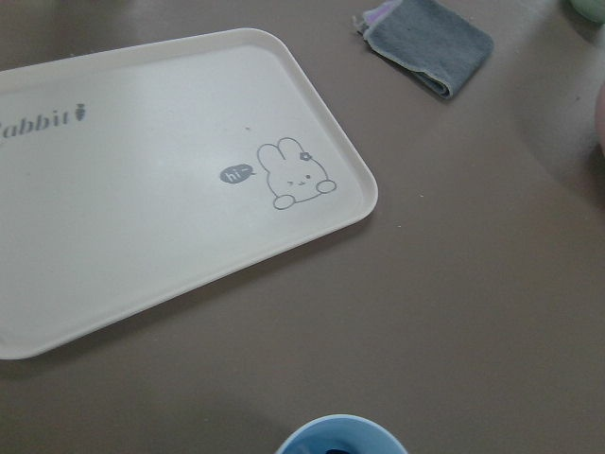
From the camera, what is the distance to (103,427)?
26.0cm

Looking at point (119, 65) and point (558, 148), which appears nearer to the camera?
point (119, 65)

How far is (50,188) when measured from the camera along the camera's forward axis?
0.318 meters

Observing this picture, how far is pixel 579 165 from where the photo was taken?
461 mm

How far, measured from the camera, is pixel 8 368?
263mm

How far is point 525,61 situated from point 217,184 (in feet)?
1.344

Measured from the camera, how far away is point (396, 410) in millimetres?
303

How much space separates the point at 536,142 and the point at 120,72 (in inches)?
16.31

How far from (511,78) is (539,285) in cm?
25.5

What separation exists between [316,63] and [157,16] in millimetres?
159

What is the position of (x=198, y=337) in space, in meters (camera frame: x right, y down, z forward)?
(-0.070, 0.072, 0.295)

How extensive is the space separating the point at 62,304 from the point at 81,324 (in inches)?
0.75

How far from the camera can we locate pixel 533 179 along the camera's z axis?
436 millimetres

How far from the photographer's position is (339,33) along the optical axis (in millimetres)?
471

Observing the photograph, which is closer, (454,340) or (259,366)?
(259,366)

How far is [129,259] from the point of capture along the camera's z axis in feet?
1.011

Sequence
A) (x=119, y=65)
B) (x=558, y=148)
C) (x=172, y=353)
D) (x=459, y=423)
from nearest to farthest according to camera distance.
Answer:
1. (x=172, y=353)
2. (x=459, y=423)
3. (x=119, y=65)
4. (x=558, y=148)

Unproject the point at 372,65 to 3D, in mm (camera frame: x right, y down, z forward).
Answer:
(73, -171, 460)

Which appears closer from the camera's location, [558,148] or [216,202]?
[216,202]

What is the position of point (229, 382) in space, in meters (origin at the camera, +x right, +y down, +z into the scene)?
(-0.048, 0.100, 0.287)

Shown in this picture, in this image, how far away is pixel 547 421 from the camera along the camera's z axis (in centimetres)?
32.4

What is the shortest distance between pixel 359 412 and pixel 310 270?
0.106 meters

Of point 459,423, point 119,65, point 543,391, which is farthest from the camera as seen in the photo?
point 119,65
